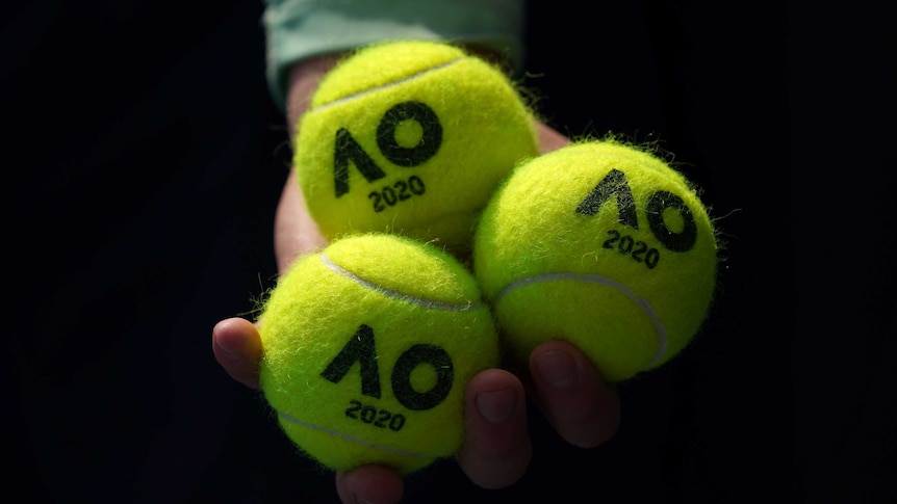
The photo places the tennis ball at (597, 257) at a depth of 30.4 cm.
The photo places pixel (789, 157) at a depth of 40.6 cm.
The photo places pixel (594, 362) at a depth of 31.8 cm.
